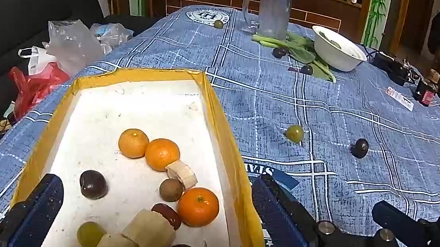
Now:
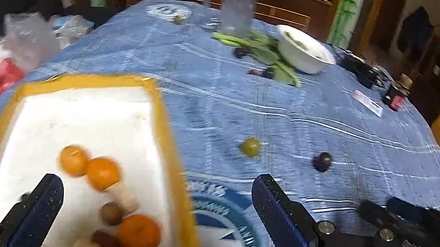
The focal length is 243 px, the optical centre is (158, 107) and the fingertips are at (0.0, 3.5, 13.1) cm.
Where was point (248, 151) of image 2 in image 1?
[292, 137]
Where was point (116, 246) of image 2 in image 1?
[176, 218]
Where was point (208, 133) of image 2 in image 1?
[254, 122]
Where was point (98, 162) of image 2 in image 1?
[158, 143]
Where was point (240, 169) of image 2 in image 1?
[286, 153]
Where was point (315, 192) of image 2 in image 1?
[354, 175]
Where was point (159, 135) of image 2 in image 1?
[212, 122]
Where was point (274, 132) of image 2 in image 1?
[314, 122]
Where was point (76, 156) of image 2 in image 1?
[136, 138]
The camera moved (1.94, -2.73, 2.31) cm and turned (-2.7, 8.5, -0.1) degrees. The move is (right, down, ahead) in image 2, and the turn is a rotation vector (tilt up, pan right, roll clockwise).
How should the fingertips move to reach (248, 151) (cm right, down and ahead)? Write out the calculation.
In image 1: (292, 137)
Lens distortion: large, but it has little effect on this depth
With the camera's turn undone = (292, 137) rotated by (2.7, -8.5, 0.1) degrees = (248, 124)
Shift in y = 124 - 151 = -27 px
Pixels from centre = 124 - 107 = 17 px
Depth = (focal length * move down - pixels from centre * move ahead) / shift = (243 * (-2.73) - 17 * 2.31) / (-27) = (-663.39 - 39.27) / (-27) = -702.66 / (-27) = 26.0 cm
Right of the camera ≈ 10.2 cm
Down from the camera ≈ 5.1 cm
From the fingertips = (right, down, depth) - fingertips = (10.2, 5.1, 26.0) - (0.0, 3.5, 13.1) = (10.2, 1.6, 12.9) cm
Between the fingers? no
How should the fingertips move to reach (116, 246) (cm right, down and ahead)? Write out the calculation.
In image 1: (176, 218)
Lens distortion: too large to triangulate
Estimated depth ≈ 16.8 cm
Right of the camera ≈ -3.3 cm
Down from the camera ≈ 11.1 cm
From the fingertips = (right, down, depth) - fingertips = (-3.3, 11.1, 16.8) - (0.0, 3.5, 13.1) = (-3.3, 7.6, 3.7) cm
Between the fingers? no
